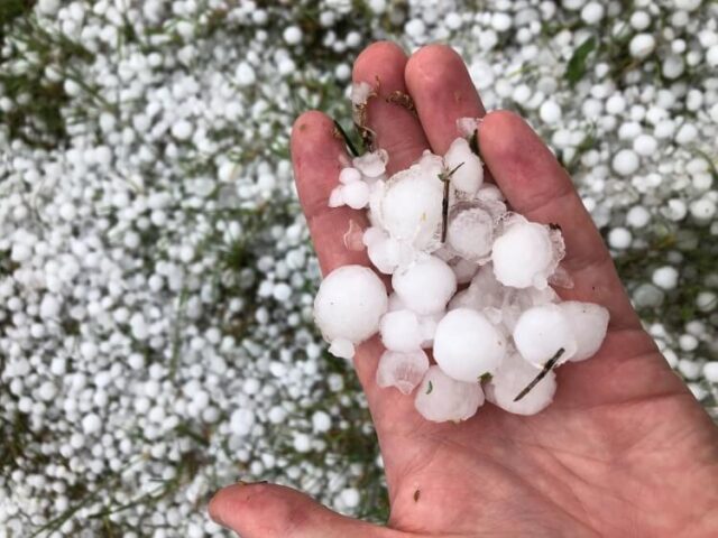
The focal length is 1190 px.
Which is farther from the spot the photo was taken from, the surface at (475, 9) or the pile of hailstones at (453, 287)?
the surface at (475, 9)

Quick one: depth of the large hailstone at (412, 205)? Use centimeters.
35cm

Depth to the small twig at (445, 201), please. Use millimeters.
343mm

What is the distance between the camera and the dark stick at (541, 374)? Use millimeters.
331mm

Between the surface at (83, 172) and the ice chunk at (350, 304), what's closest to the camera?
the ice chunk at (350, 304)

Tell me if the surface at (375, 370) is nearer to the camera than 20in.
yes

